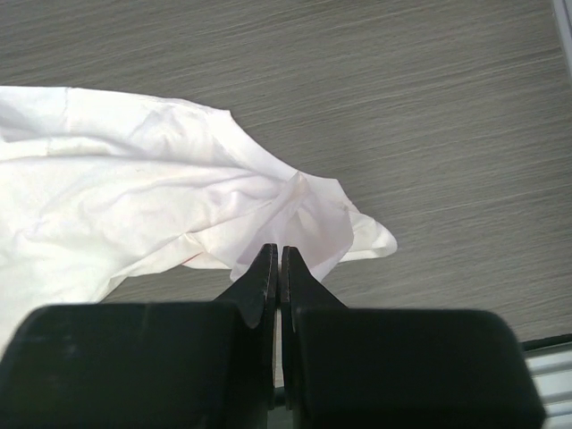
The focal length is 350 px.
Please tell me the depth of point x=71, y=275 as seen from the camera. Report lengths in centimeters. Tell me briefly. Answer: In camera coordinates, point x=71, y=275 has a depth of 38.5 centimeters.
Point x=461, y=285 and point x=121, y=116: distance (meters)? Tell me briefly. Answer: Measured in 3D, the distance from point x=461, y=285 to point x=121, y=116 is 0.417 meters.
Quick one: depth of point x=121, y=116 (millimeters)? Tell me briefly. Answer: Measured from the camera, point x=121, y=116 is 394 millimeters away.
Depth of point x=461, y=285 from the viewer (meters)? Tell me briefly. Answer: The estimated depth of point x=461, y=285 from the camera is 0.369 meters.
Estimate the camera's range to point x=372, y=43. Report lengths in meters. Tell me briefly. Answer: Point x=372, y=43 is at a depth of 0.386 meters.
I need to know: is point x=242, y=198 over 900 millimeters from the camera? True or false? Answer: false
